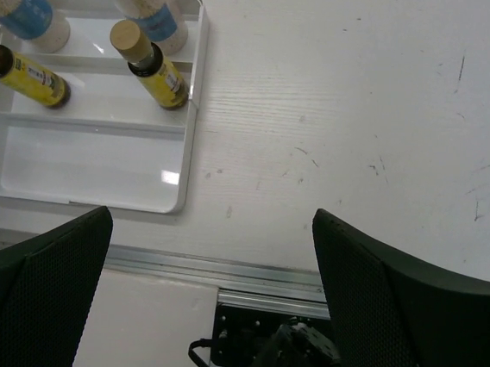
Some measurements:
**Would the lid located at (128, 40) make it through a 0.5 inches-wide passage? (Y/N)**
N

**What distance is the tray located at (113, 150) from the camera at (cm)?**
around 43.6 centimetres

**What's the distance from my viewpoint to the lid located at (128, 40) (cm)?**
around 28.3 centimetres

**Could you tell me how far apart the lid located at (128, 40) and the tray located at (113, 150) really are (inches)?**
around 7.2 inches

